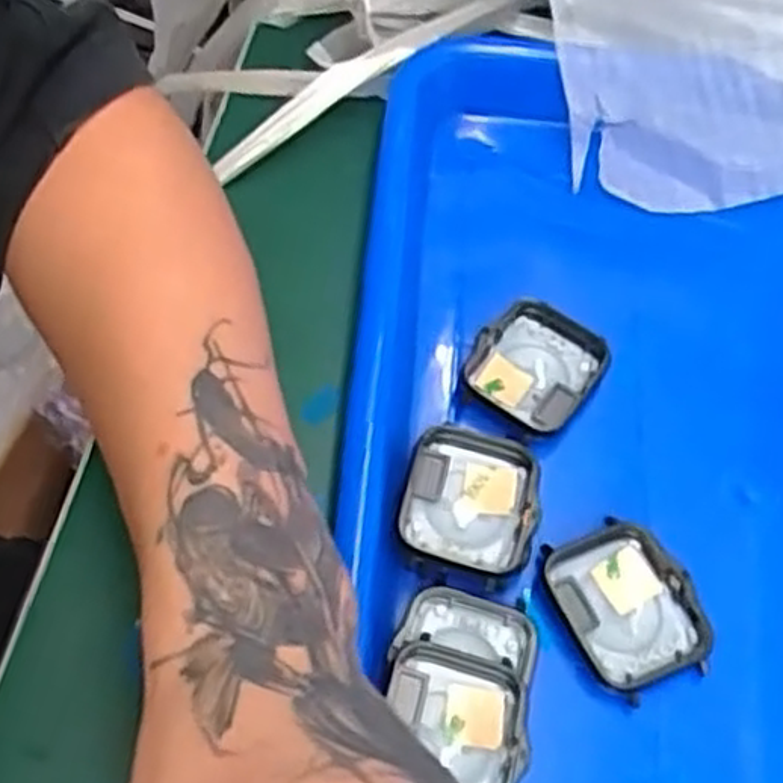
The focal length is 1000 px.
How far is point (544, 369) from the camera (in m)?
0.325
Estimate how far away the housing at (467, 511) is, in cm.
30.2
